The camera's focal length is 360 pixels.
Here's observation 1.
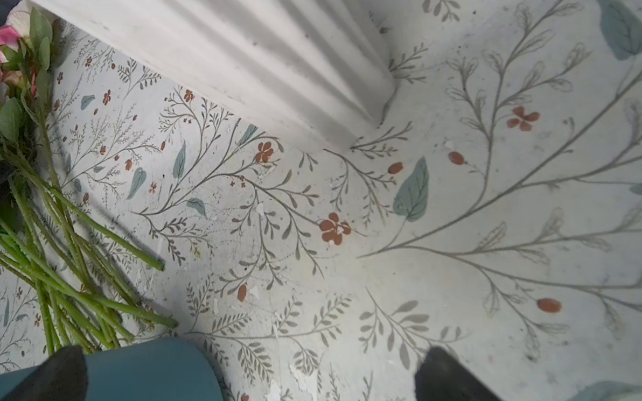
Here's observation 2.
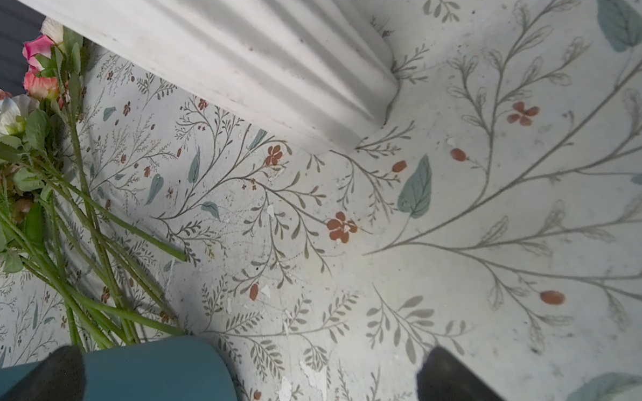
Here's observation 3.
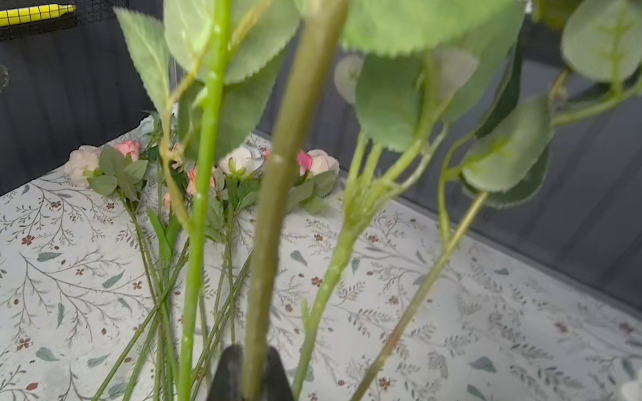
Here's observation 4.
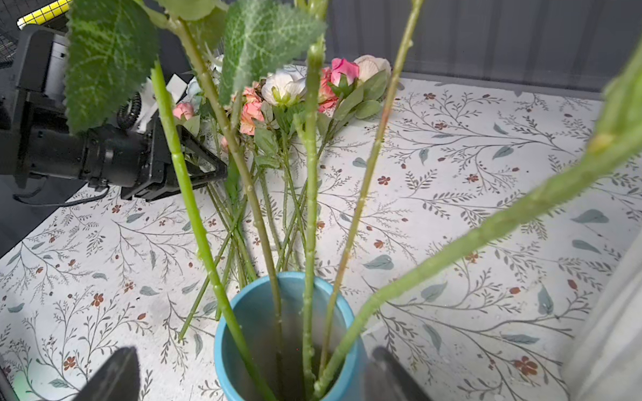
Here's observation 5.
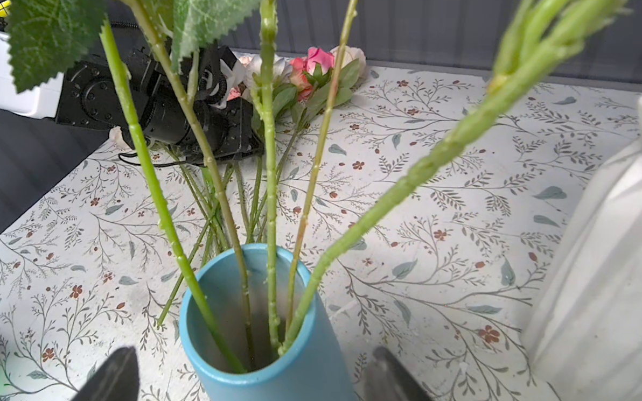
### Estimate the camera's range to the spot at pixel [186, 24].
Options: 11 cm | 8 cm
11 cm

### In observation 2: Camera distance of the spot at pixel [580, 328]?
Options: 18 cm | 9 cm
18 cm

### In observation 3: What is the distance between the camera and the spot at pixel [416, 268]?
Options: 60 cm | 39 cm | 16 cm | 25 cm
60 cm

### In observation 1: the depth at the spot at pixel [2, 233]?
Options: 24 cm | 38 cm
38 cm

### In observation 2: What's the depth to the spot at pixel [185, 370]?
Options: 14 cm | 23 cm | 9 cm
23 cm

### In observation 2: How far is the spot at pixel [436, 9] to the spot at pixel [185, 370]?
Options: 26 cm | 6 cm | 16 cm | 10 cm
26 cm

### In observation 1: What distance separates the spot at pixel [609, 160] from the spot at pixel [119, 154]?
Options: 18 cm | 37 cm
37 cm

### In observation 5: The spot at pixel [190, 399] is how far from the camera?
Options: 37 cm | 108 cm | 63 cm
37 cm

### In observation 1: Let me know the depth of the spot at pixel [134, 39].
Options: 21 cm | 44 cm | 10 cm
10 cm

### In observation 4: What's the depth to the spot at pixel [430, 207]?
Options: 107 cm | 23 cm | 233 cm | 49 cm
49 cm

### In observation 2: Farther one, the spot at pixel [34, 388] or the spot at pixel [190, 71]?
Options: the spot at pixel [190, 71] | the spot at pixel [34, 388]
the spot at pixel [190, 71]

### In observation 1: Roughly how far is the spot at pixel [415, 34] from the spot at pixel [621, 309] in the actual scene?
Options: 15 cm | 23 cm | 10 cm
15 cm

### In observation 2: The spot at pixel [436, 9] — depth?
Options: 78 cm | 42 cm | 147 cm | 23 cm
23 cm

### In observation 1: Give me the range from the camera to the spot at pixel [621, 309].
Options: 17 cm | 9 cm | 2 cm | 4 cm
17 cm

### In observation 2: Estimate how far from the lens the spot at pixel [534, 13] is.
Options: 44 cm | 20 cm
20 cm

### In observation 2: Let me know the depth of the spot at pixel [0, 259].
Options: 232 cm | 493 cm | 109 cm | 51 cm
51 cm

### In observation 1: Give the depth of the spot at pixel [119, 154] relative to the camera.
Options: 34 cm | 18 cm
34 cm

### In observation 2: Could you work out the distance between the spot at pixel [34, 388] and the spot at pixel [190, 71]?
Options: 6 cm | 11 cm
11 cm

